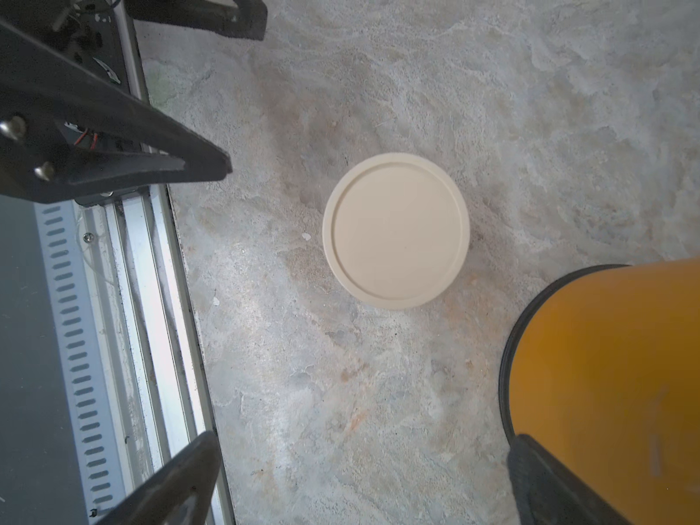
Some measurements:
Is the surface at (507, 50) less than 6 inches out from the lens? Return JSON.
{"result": false}
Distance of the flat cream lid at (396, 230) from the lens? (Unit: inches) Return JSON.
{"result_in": 6.4}
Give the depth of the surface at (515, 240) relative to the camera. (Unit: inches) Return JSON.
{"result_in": 11.8}
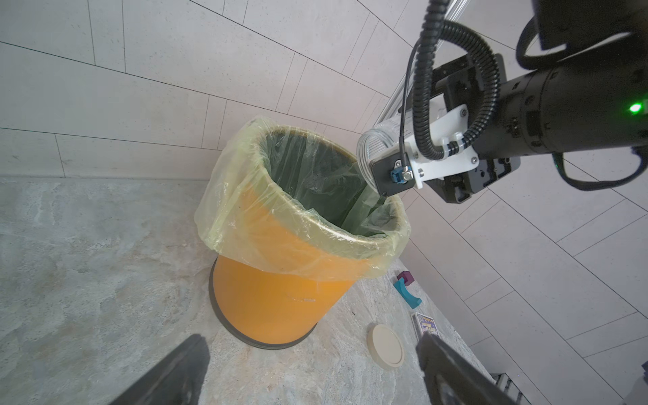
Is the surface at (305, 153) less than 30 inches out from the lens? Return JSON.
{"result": true}
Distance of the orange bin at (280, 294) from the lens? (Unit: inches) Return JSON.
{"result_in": 11.0}
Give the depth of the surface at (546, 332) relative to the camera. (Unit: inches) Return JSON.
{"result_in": 21.2}
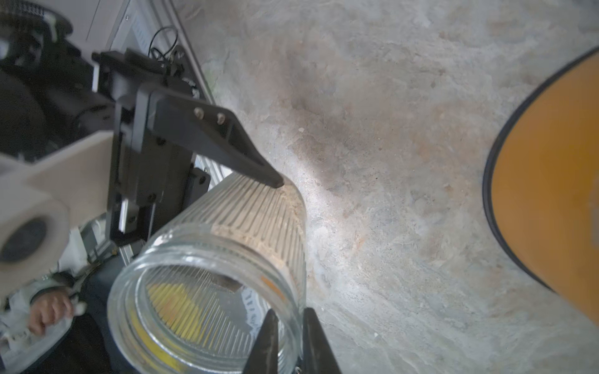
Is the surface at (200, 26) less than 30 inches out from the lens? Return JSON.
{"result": true}
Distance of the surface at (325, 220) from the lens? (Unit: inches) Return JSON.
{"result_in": 12.9}
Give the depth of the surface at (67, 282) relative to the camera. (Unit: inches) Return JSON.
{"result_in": 26.2}
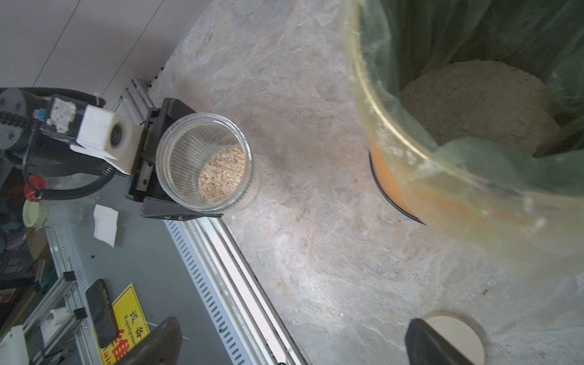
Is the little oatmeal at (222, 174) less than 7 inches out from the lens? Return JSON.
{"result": false}
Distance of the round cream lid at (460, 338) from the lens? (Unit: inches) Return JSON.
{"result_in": 11.8}
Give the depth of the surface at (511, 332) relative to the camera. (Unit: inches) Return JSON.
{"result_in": 11.4}
